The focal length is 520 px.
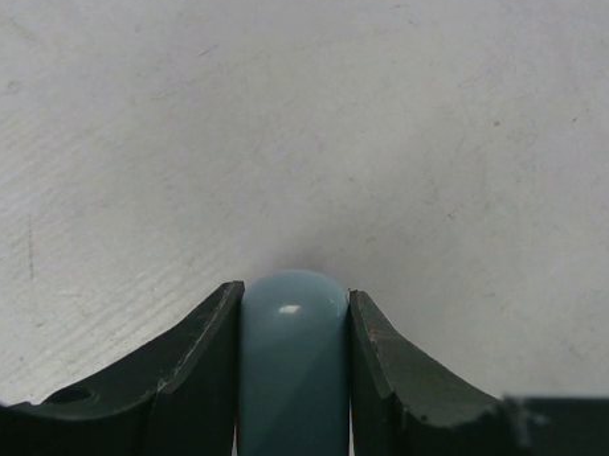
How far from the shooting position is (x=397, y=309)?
187 millimetres

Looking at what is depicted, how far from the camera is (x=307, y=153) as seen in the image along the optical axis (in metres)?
0.19

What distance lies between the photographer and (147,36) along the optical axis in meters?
0.19

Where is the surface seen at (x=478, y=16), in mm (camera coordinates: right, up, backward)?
(71, 87, -213)

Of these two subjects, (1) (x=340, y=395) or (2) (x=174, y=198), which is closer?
(1) (x=340, y=395)

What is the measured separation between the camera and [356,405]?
11.4 cm

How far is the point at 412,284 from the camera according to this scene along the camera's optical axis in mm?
190

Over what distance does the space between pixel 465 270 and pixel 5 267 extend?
0.528 feet

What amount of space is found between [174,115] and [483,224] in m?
0.12

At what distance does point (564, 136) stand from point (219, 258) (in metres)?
0.14

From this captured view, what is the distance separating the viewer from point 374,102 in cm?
20.0

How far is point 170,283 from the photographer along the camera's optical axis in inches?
7.05

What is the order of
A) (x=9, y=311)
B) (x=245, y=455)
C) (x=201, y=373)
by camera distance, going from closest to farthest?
(x=201, y=373) < (x=245, y=455) < (x=9, y=311)

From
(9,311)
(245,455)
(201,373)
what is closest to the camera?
(201,373)

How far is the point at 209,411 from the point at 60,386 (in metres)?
0.09

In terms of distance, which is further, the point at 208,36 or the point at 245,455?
the point at 208,36

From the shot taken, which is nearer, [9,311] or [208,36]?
[9,311]

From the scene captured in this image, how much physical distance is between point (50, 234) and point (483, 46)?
0.18 meters

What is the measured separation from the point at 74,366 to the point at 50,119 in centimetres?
8.6

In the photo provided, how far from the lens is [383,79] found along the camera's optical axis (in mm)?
202

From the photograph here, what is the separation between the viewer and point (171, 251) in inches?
7.12

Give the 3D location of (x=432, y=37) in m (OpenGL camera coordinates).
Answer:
(0.051, 0.076, -0.208)

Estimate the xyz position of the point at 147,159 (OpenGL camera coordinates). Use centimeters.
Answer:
(-5.5, 2.4, -18.5)
